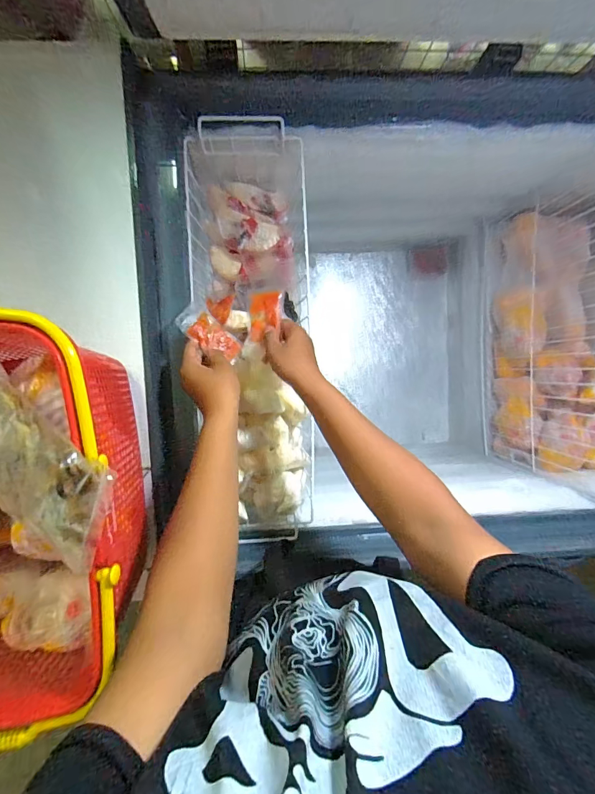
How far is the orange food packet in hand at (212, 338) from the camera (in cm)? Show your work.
Opposite edges: (182, 312), (237, 358)
True span ≈ 11.4 cm
Span in the image = √((237 - 182)² + (358 - 312)²) = 72 px
Focal length ≈ 360 px
Depth = focal length × true span / span in the image = 360 × 11.4 / 72 = 57.0 cm
